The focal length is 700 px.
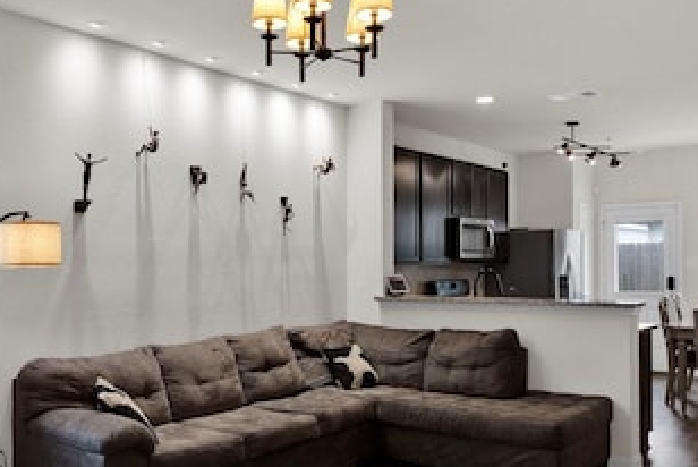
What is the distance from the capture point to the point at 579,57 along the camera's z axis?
5084 millimetres

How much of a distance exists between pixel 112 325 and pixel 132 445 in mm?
1229

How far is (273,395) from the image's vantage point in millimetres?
4732

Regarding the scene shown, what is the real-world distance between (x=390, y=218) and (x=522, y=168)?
12.7ft

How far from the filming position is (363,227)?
243 inches

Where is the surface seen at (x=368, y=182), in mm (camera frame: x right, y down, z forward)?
(141, -432, 6180)

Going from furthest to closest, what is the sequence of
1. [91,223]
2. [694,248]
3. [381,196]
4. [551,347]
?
[694,248]
[381,196]
[551,347]
[91,223]

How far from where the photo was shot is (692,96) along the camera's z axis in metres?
6.36

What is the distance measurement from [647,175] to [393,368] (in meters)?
5.41

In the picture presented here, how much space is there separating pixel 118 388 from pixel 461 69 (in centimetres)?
327

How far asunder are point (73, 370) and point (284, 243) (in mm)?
2218

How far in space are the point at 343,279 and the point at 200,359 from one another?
2064mm

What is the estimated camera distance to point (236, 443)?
366 cm

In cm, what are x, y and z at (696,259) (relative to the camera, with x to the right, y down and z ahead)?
(406, 33, 882)

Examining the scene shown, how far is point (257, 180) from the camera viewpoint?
534cm

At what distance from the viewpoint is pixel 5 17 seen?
3772 mm

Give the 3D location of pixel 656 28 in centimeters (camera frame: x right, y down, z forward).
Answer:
(182, -122, 452)

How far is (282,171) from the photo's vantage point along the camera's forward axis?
220 inches

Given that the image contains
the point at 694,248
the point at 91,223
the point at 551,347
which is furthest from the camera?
the point at 694,248

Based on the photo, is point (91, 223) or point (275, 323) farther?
point (275, 323)

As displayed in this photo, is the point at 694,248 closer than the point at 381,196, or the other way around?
the point at 381,196

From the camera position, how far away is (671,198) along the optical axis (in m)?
9.00

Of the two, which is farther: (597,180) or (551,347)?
(597,180)
